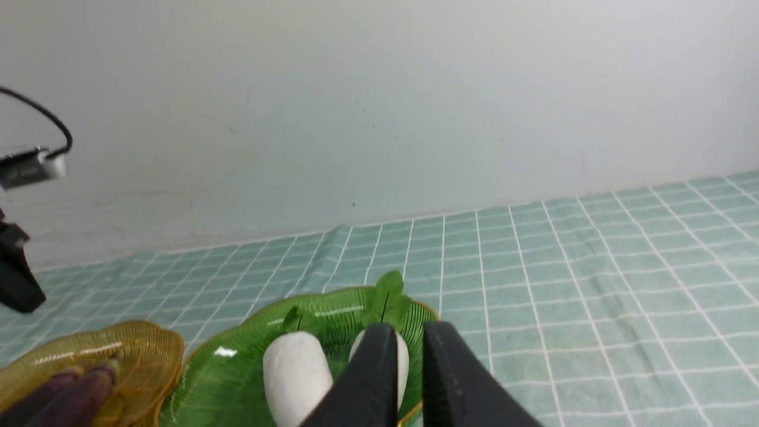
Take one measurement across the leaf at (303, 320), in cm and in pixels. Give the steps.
Real size ≈ 3.7 cm
Edge pixels: (284, 318), (320, 322)
Apparent size = √((320 - 284)² + (322 - 318)²) = 36 px
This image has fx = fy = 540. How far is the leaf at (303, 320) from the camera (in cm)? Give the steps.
Distance = focal length · real size / apparent size = 540 · 3.7 / 36 = 55.5 cm
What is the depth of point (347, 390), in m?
0.086
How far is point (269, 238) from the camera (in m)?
0.886
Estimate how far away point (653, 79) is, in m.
0.699
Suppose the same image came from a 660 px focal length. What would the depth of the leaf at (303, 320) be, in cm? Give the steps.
Distance = focal length · real size / apparent size = 660 · 3.7 / 36 = 67.8 cm
